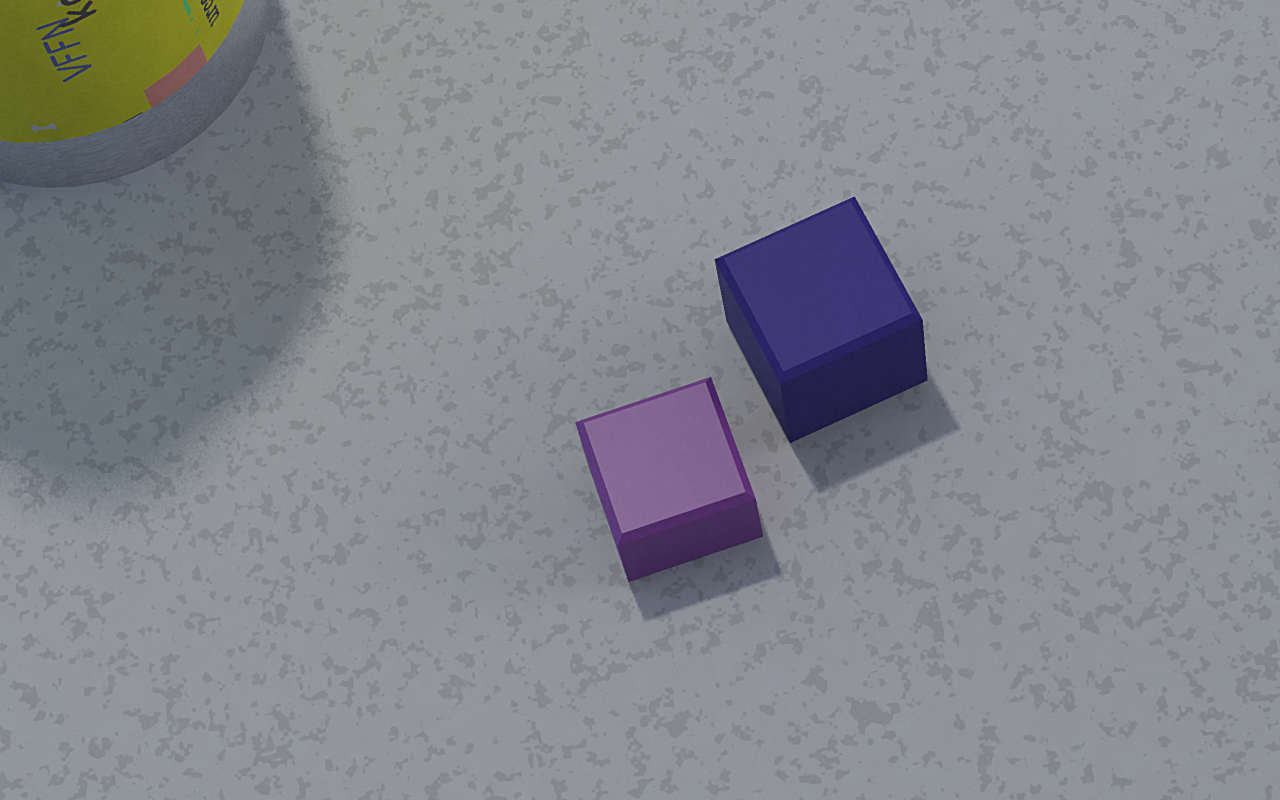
Operator: what depth is the spot at pixel 993,361 at
Robot: 54.6 centimeters
Operator: Give me the range from the camera to the block @ 670,479.
Robot: 52.6 centimeters
Operator: In this picture, how far from the camera is the spot at pixel 64,26?
Robot: 53.6 centimeters
